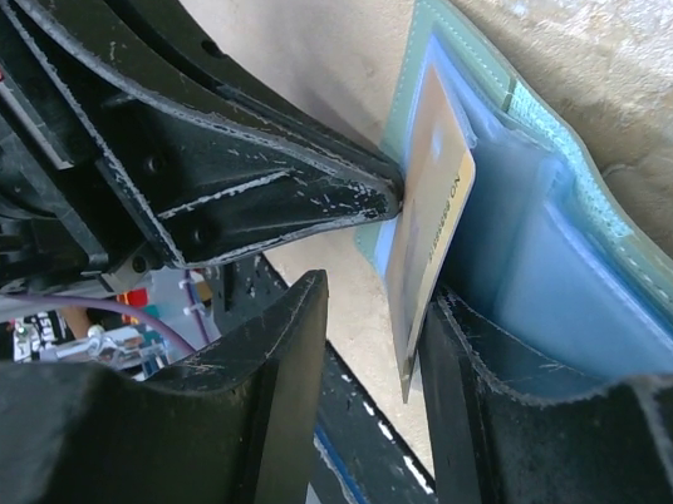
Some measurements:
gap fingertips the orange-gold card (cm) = 4.2
